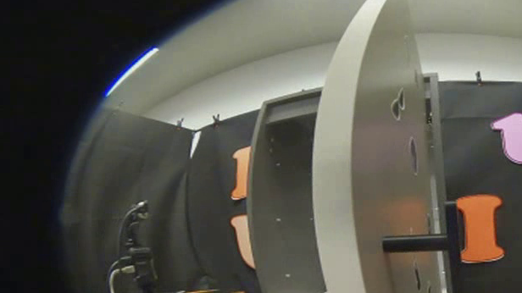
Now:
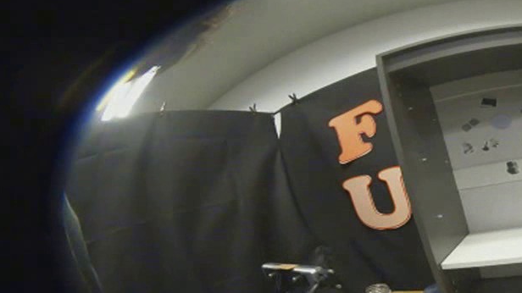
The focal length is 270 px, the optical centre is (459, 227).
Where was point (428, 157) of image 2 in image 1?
[283, 217]
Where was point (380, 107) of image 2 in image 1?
hidden
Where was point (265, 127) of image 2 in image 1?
[183, 145]
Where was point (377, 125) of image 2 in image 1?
hidden
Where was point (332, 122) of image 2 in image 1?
[236, 153]
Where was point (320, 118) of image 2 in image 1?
[229, 146]
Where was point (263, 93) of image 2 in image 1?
[193, 105]
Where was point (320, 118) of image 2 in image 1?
[229, 147]
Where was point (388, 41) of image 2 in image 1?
[312, 78]
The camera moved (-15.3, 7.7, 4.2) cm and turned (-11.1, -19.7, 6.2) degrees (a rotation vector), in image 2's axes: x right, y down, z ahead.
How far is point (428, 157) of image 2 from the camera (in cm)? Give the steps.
In image 1: (283, 217)
Lens distortion: too large to triangulate
Depth ≈ 66.5 cm
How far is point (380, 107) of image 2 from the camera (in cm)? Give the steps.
In image 1: hidden, so can't triangulate
Depth ≈ 108.9 cm
